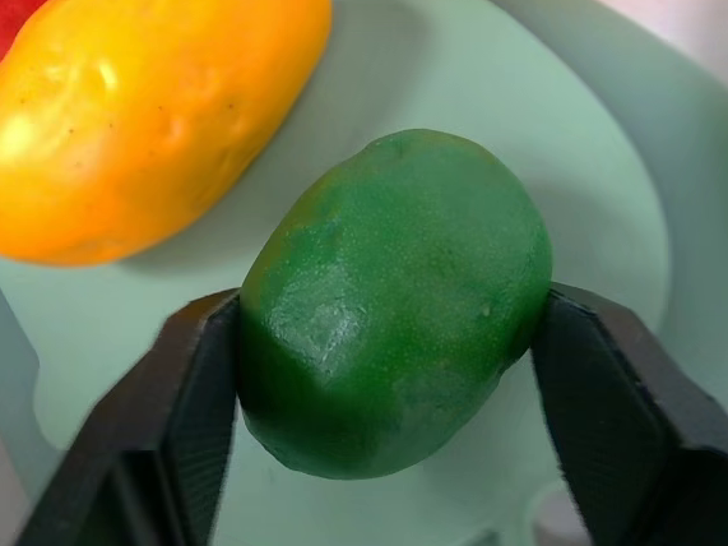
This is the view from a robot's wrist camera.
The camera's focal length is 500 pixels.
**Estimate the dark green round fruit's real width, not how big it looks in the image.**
4.6 cm

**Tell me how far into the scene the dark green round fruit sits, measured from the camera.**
7.6 cm

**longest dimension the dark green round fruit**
6.6 cm

